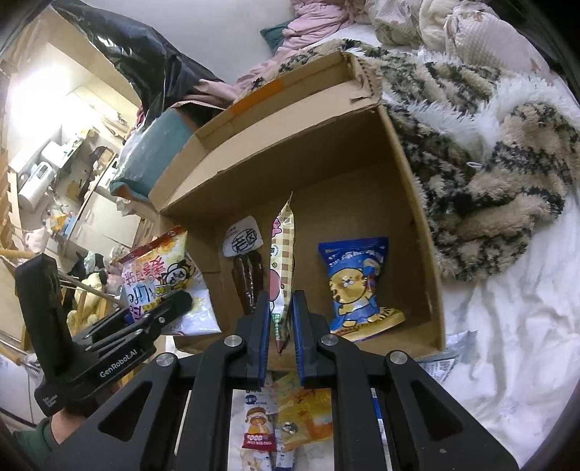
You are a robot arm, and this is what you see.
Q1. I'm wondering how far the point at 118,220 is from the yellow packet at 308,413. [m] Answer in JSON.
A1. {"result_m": 2.865}

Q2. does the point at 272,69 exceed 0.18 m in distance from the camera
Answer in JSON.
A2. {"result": true}

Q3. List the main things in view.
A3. Cardboard box, snack packets, gripper, fluffy blanket, white fabric, black plastic, cluttered shelves

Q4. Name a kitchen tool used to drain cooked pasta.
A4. A colander

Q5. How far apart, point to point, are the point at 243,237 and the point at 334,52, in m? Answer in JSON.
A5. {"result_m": 0.299}

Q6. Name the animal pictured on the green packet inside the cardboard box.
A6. The packet with the cartoon character inside the box is blue and yellow, not green.

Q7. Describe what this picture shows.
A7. A gripper holds a slim checked packet in front of an open cardboard box with more packets in and around it, on white fabric beside a fluffy patterned blanket.

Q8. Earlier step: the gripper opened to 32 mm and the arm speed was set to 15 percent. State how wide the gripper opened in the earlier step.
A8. 32 mm

